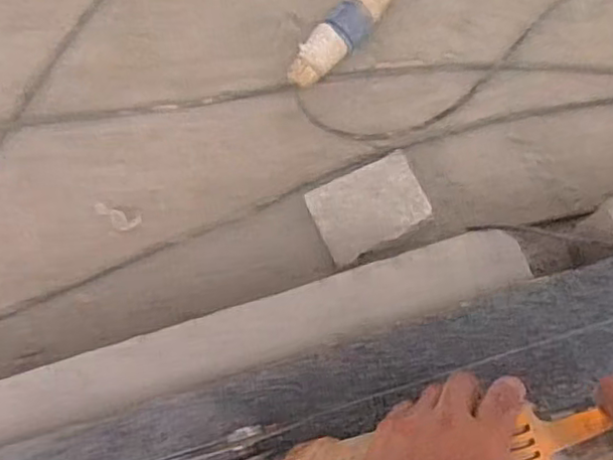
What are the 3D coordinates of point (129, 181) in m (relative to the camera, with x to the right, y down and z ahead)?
(-0.217, -0.060, 0.817)

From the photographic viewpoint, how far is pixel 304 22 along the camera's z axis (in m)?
0.848

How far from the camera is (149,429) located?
21.60 inches

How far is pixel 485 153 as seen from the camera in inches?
30.65

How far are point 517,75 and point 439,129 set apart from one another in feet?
0.393

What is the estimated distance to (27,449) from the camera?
1.868ft

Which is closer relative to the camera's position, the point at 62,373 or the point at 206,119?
the point at 62,373

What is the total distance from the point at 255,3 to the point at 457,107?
0.985 feet

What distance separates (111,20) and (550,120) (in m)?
0.583

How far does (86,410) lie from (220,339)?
0.136 meters

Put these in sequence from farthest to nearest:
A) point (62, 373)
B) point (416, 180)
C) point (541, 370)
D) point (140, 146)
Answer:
point (140, 146)
point (416, 180)
point (62, 373)
point (541, 370)

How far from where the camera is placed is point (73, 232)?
2.678 feet

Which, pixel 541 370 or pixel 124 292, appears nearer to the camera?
pixel 541 370

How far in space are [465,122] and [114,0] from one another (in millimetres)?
495

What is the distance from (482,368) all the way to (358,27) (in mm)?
460

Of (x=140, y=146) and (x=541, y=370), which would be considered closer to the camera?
(x=541, y=370)

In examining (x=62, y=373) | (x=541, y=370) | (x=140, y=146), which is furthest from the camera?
(x=140, y=146)

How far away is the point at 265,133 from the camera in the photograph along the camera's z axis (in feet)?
2.653

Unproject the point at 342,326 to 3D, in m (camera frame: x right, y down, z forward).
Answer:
(0.035, 0.091, 0.604)

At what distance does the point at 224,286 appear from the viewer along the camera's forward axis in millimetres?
776

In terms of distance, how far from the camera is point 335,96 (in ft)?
2.649

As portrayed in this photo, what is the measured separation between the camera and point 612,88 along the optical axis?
0.760 meters

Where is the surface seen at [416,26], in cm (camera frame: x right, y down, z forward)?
(14.1, -26.1, 81.7)
